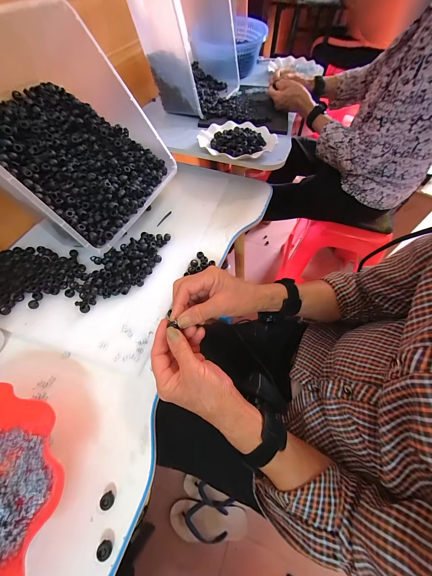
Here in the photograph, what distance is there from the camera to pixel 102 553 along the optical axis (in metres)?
0.24

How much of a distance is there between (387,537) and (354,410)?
0.342ft

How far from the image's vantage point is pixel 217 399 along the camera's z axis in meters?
0.25

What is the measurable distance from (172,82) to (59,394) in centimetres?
80.0

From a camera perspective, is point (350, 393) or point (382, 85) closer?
point (350, 393)

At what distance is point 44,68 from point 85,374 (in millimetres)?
561

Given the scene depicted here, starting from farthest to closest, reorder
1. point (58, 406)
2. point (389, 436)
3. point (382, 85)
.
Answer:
point (382, 85)
point (58, 406)
point (389, 436)

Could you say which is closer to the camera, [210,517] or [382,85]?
[382,85]

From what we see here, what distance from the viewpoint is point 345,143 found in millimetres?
575

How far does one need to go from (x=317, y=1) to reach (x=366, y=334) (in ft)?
6.55

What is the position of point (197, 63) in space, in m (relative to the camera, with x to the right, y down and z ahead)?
(-0.062, -0.762, 0.762)

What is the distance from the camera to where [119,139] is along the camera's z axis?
1.603 ft

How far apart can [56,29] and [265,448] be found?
2.269 feet

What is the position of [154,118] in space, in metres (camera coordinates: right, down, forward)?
(-0.192, -0.526, 0.698)

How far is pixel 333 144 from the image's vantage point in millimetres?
591

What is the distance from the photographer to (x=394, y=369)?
20.3 cm

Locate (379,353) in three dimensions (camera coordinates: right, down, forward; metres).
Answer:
(0.215, 0.086, 0.296)

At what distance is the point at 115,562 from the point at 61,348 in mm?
274

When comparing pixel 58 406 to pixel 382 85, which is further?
pixel 382 85

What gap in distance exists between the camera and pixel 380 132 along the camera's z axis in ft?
1.69

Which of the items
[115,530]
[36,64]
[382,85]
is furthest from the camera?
[382,85]

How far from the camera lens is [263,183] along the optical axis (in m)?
0.60

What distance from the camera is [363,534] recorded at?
0.22 m
